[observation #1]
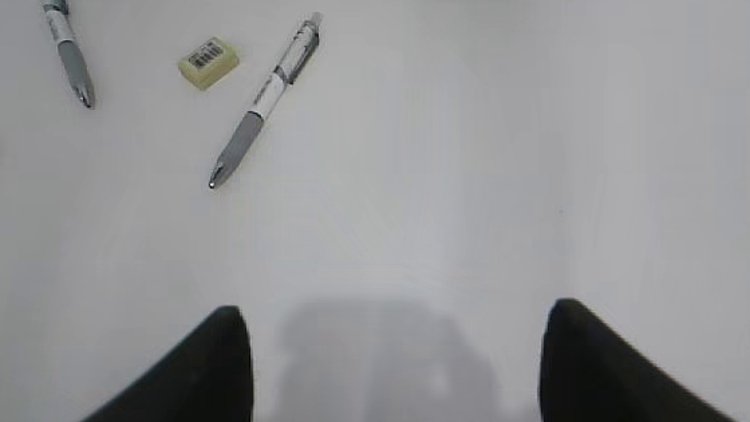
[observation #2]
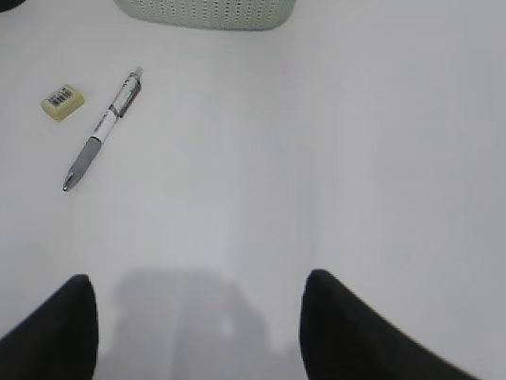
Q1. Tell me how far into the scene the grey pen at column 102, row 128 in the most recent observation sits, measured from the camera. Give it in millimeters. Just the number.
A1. 404

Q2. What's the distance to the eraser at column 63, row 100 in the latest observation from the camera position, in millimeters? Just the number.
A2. 415

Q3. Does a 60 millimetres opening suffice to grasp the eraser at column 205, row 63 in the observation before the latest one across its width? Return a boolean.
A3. True

